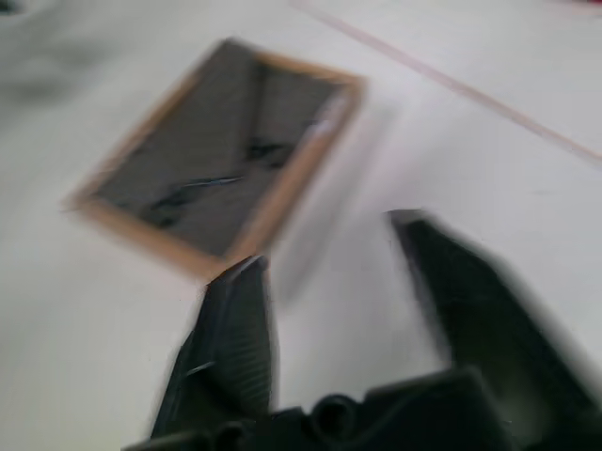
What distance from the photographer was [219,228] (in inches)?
7.62

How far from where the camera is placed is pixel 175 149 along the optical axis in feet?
0.695

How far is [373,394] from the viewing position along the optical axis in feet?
0.200

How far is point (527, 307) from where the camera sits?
2.59 inches

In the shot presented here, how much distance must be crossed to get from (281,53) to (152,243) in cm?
18.4

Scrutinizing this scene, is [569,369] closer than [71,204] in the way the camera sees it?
Yes

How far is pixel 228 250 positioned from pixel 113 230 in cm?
6.4

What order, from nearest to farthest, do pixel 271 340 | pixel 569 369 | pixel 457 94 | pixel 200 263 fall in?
pixel 569 369, pixel 271 340, pixel 200 263, pixel 457 94

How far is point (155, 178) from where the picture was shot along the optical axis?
203mm

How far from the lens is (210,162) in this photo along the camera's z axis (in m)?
0.210

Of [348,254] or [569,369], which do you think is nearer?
[569,369]

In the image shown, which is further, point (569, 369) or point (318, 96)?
point (318, 96)

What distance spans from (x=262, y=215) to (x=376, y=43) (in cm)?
20.0

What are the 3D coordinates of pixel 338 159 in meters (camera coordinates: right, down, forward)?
(0.028, -0.043, 0.244)

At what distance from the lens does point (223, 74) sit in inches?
9.46

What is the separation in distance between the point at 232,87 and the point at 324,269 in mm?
129

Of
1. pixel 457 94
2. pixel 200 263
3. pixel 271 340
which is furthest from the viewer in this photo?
pixel 457 94

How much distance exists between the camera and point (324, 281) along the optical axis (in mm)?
202

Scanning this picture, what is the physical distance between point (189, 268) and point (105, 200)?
0.199 ft

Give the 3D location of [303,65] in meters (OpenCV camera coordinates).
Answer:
(0.005, -0.110, 0.254)

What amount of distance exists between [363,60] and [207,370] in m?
0.285

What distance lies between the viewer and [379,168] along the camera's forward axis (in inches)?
9.65

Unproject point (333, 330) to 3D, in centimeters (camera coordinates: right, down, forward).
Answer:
(1.9, 5.4, 18.9)
